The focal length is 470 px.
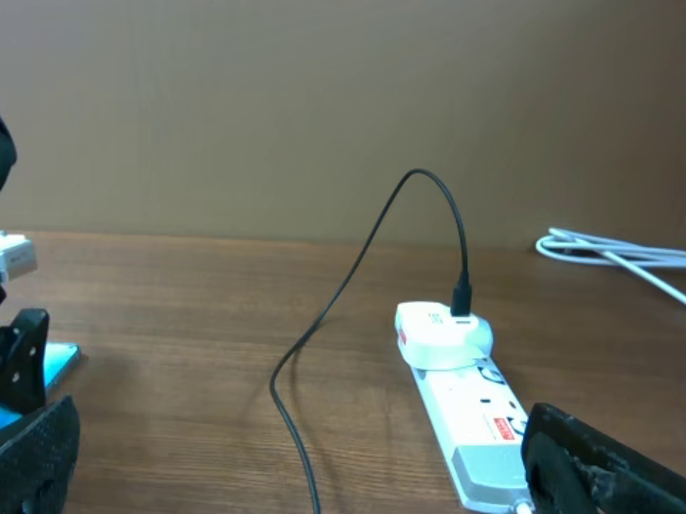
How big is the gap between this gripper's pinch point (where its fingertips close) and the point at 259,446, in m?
0.248

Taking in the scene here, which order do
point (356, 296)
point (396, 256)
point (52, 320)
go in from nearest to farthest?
point (52, 320), point (356, 296), point (396, 256)

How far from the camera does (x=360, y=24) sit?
0.527 metres

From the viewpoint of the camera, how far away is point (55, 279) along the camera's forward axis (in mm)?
499

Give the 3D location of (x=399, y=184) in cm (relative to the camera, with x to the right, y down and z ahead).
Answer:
(7.2, -9.3, 60.8)

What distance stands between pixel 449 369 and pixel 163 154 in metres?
0.440

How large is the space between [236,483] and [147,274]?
0.311 meters

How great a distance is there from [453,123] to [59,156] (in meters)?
0.509

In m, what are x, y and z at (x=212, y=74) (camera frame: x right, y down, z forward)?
(-0.157, -0.219, 0.542)

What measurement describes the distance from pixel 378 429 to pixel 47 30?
0.565 meters

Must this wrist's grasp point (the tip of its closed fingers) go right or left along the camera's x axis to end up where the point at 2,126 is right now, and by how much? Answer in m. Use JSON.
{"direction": "left", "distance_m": 0.189}

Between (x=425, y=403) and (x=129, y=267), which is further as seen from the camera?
(x=129, y=267)

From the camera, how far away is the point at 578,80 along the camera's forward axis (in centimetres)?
56.8

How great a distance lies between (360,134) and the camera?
22.99 inches

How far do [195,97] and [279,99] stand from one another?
0.104m

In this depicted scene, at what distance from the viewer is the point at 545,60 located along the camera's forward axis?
556mm

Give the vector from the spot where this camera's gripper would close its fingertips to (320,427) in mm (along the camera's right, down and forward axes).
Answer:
(-8, 90, 244)

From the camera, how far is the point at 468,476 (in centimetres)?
28.8

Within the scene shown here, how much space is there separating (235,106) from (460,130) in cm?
28.1

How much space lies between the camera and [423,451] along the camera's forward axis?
32.7cm

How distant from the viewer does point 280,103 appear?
56.2cm

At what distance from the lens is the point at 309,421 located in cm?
34.3

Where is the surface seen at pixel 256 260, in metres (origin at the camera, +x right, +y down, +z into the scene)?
(-0.109, 0.004, 0.575)

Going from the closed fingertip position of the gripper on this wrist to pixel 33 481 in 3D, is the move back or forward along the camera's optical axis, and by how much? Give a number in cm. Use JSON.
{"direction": "back", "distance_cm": 2.0}

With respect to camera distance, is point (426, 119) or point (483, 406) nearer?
point (483, 406)

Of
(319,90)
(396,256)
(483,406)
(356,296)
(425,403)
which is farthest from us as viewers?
(396,256)

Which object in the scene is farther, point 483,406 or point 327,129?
point 327,129
